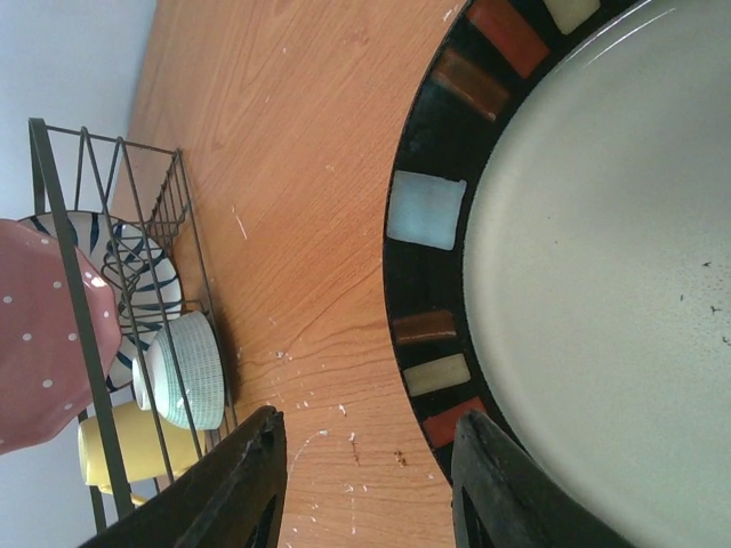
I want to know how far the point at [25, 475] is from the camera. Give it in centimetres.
Roughly 75.0 centimeters
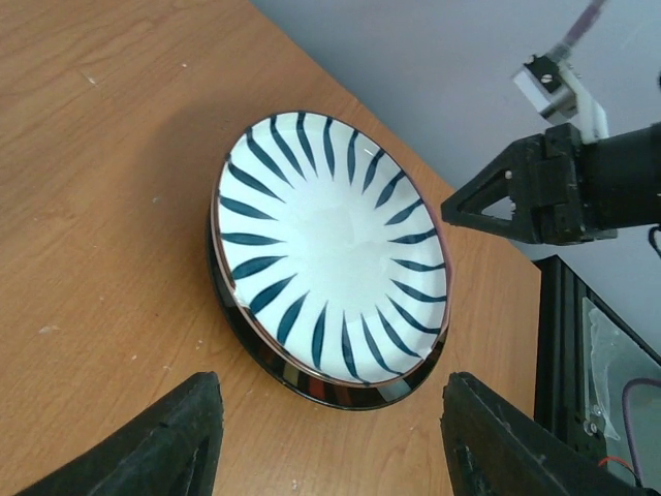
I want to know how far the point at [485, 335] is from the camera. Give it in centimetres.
Roughly 41.5 centimeters
